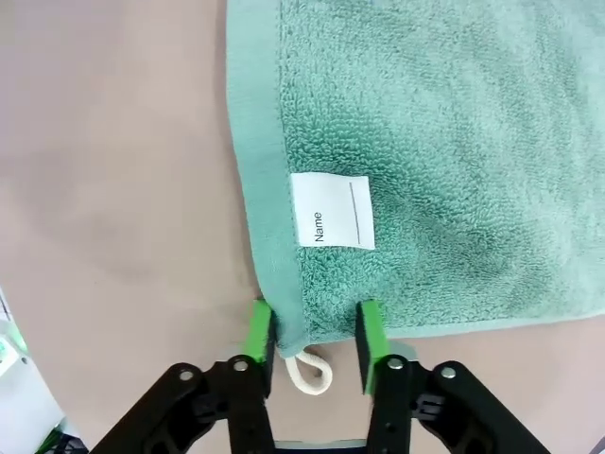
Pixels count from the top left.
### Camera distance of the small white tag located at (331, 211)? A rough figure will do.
0.13 m

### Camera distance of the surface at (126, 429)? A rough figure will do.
0.07 m

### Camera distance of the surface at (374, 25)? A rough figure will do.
0.11 m

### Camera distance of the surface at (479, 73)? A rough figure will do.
0.11 m

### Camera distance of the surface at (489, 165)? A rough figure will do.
0.12 m

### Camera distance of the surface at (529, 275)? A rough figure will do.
0.14 m

